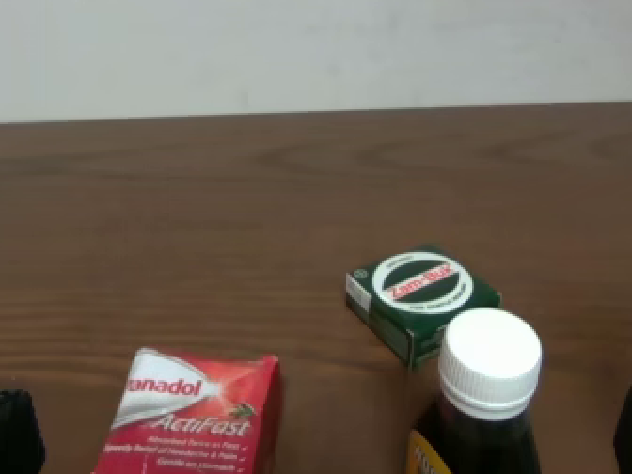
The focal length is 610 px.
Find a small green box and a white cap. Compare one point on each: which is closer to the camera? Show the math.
Small green box: at (418, 301), depth ≈ 33.4 cm
White cap: at (489, 360), depth ≈ 18.1 cm
Depths: 18.1 < 33.4
Closer to the camera: white cap
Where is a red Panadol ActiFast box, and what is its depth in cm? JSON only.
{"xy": [185, 446], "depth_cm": 24.5}
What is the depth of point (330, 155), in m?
0.544
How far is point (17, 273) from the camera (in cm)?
41.5
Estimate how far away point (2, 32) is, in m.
0.599
